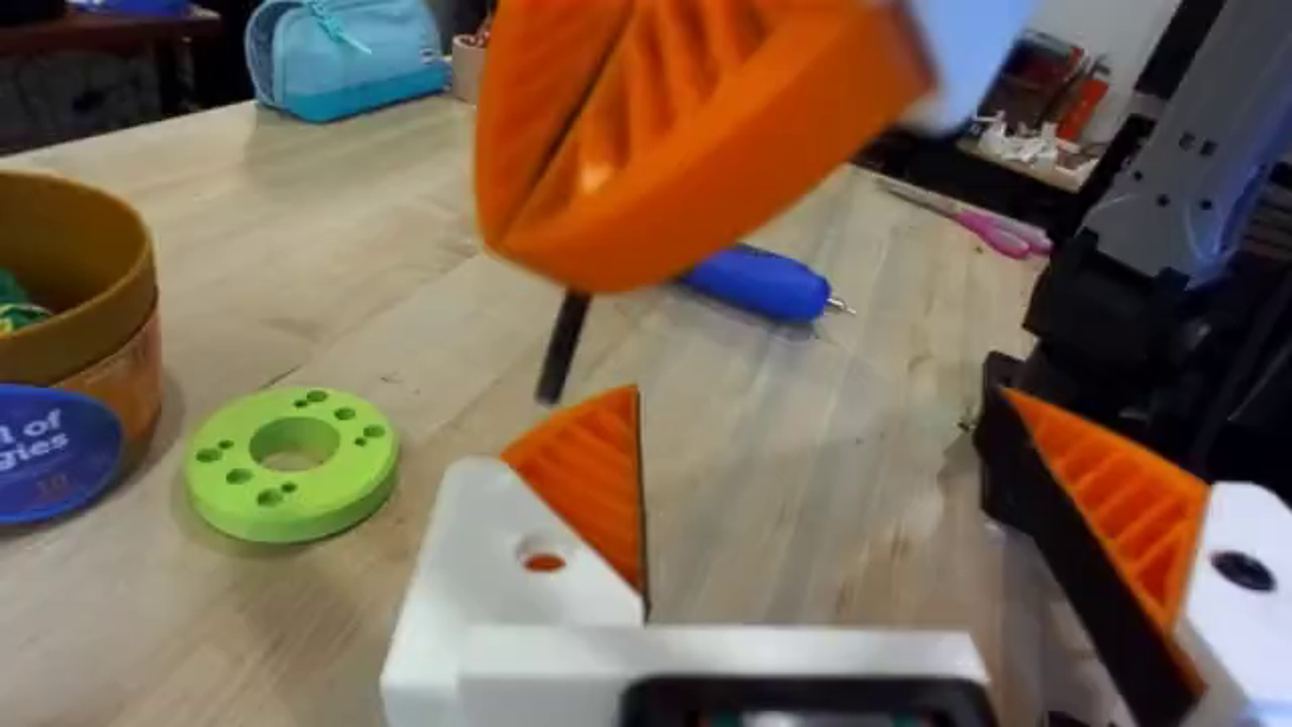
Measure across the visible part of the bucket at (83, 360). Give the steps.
Actual size ≈ 14.0 cm
Edge pixels: (80, 186), (80, 505)
Size in the image = 505 - 186 = 319 px
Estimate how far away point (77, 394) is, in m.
0.273
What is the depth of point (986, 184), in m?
1.757
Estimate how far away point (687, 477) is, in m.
0.406
